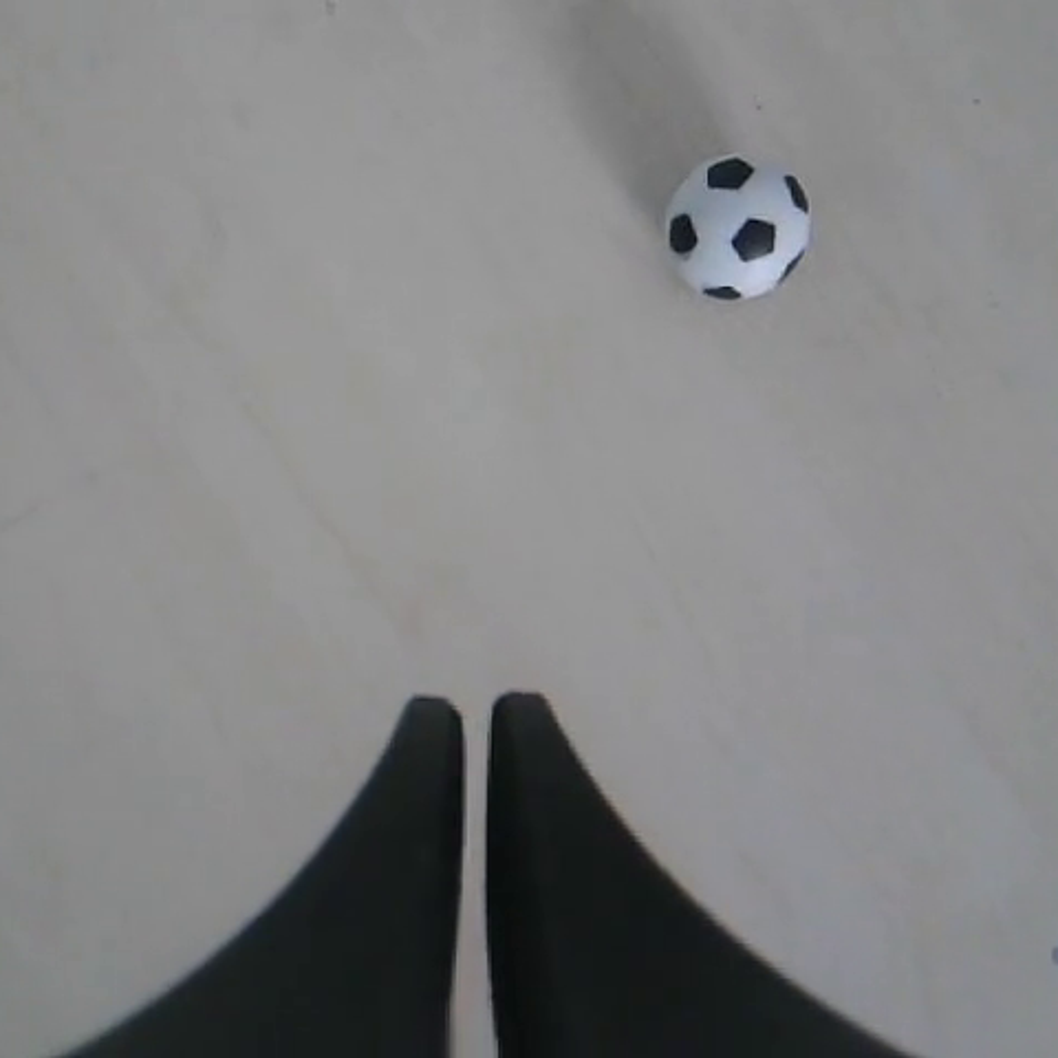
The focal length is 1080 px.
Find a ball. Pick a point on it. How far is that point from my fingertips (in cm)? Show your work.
Where the fingertips would meet: pixel (478, 771), depth ≈ 12.0 cm
Ball: pixel (737, 225), depth ≈ 25.9 cm
Forward = object depth − fingertip depth = 25.9 − 12.0 = 13.9 cm
Right of the fingertips ≈ 6.1 cm
Down from the fingertips ≈ -9.3 cm
Total distance = √(forward² + right² + down²) = √(13.9² + 6.1² + (-9.3)²) = 17.8 cm
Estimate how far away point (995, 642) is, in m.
0.275
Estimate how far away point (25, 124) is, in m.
0.320
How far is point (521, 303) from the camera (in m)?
0.297
